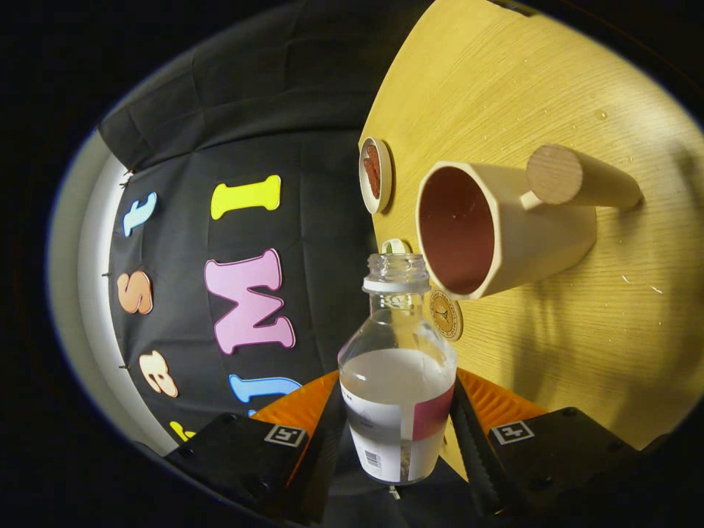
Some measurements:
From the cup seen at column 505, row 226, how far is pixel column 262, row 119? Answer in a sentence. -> The direct distance between the cup seen at column 505, row 226 and pixel column 262, row 119 works out to 43.4 in.
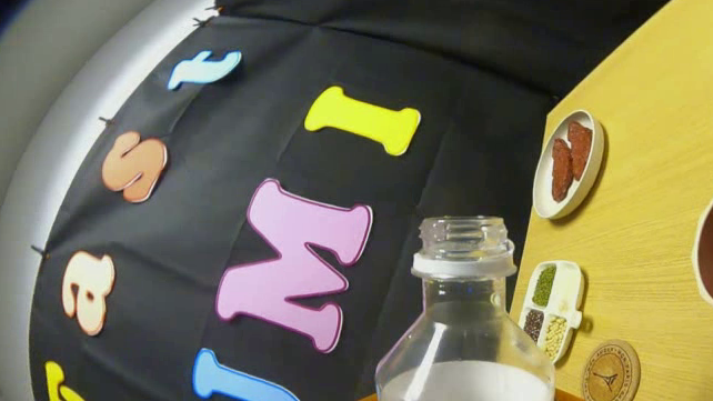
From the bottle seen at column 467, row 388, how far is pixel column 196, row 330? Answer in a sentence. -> The direct distance between the bottle seen at column 467, row 388 and pixel column 196, row 330 works out to 30.1 in.
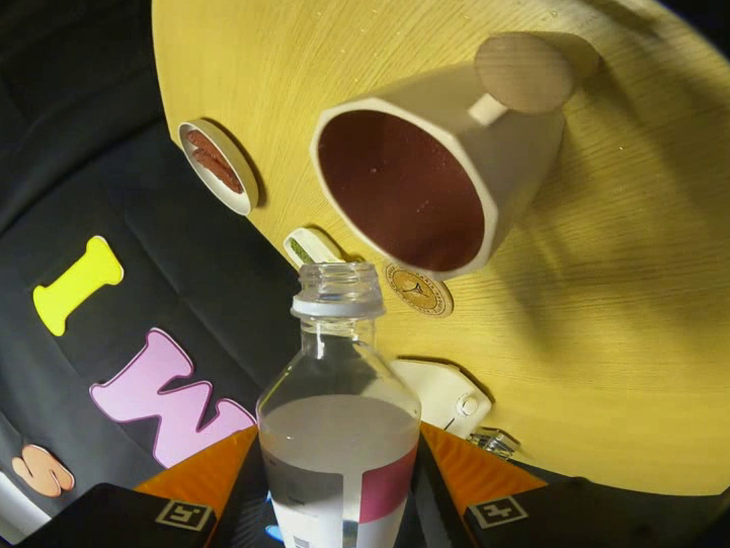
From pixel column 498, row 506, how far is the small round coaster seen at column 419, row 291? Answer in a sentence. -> The direct distance between pixel column 498, row 506 and the small round coaster seen at column 419, row 291 works out to 12.5 in.
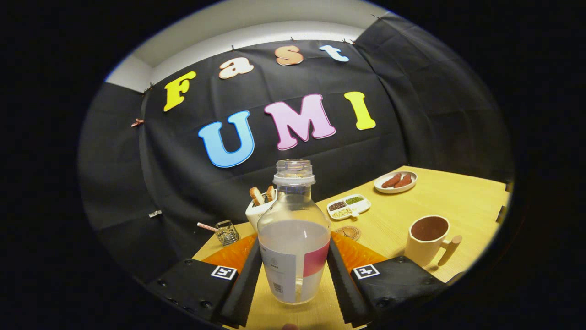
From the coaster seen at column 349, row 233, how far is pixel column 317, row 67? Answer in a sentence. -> The direct distance between the coaster seen at column 349, row 233 and pixel column 317, row 67 works out to 42.3 in.
